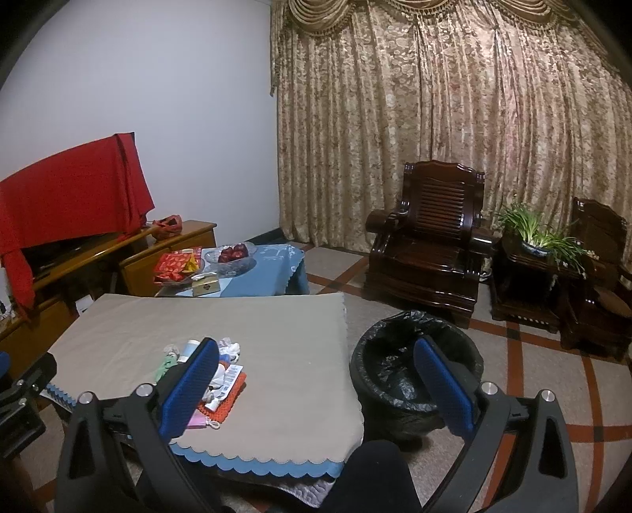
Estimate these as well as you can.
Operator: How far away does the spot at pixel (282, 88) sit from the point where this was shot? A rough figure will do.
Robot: Around 233 cm.
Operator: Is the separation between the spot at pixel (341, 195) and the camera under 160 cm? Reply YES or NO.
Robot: NO.
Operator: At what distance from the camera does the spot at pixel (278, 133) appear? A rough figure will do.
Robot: Around 261 cm.
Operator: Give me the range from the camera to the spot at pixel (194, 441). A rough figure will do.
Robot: Around 37 cm.
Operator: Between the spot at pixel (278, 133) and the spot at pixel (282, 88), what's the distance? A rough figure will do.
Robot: Around 61 cm.
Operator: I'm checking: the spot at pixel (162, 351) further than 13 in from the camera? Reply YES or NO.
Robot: YES.
